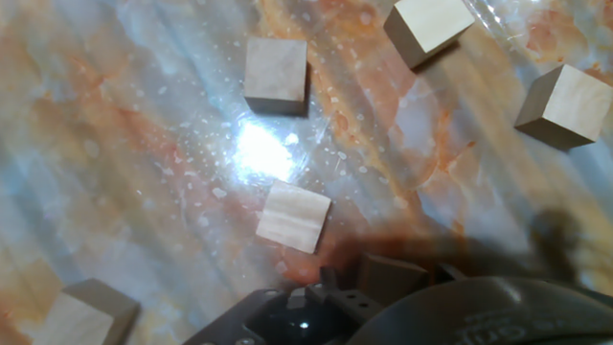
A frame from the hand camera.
The turned block @ 275,75 needs to end up where the pale block @ 297,207 is; how far left/right, up/down and forward/back should it go by the camera's axes?
Right by 1.1 cm, down by 6.4 cm, back by 0.2 cm.
Is the turned block @ 275,75 wider than 1 cm across?
Yes.
Is the pale block @ 297,207 narrow enough to fit between gripper fingers that open to 1 cm?
No.
